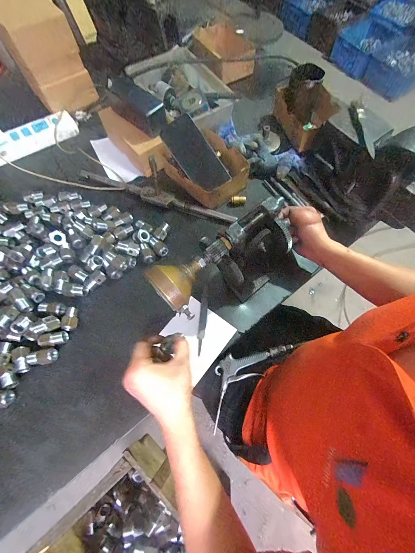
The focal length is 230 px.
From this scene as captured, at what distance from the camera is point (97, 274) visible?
1.551 feet

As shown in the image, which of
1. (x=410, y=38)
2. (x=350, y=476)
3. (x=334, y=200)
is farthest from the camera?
(x=410, y=38)

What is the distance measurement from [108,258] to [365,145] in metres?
0.536

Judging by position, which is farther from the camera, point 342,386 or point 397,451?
point 342,386

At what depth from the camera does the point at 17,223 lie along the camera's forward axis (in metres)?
0.533

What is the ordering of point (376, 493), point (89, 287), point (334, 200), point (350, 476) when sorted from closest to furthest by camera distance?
point (376, 493)
point (350, 476)
point (89, 287)
point (334, 200)

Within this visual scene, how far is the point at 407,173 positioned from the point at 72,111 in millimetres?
785

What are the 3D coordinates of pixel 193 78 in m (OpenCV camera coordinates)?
(-0.031, -0.502, 0.681)

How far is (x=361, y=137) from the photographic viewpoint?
458 mm

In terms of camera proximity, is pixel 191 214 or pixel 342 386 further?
pixel 191 214

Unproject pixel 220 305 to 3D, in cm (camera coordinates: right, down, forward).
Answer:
(2.7, 6.2, 44.6)

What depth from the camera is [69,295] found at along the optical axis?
1.504 ft

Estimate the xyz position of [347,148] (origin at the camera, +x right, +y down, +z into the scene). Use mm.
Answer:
(294, -259, 495)

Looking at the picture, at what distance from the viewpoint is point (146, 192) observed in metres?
0.567

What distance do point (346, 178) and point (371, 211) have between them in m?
0.093

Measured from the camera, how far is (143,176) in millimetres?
611

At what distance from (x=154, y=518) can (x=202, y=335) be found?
0.338 m

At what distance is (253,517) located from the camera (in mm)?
711

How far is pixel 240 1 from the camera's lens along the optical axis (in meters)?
0.704

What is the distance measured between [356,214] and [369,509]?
1.822ft

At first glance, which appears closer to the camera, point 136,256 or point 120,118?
point 136,256

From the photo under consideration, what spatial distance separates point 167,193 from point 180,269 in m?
0.334

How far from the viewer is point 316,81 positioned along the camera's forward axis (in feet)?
1.935
